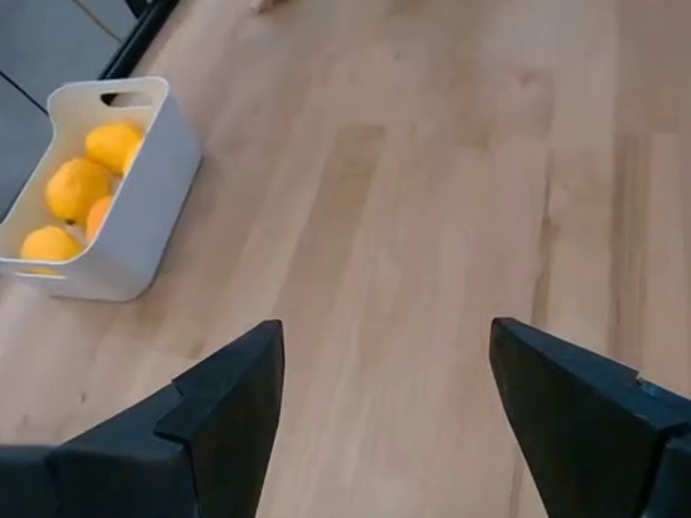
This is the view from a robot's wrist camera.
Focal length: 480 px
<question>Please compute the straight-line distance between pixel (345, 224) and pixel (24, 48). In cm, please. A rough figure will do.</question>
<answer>281 centimetres</answer>
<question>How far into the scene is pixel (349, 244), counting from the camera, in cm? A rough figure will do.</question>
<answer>40 centimetres</answer>
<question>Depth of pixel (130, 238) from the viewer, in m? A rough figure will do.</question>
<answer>0.39 metres</answer>
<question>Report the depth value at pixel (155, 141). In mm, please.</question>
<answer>407 millimetres</answer>
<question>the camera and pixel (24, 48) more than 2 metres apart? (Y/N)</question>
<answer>Y</answer>
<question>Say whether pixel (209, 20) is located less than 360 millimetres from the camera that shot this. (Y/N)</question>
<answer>N</answer>
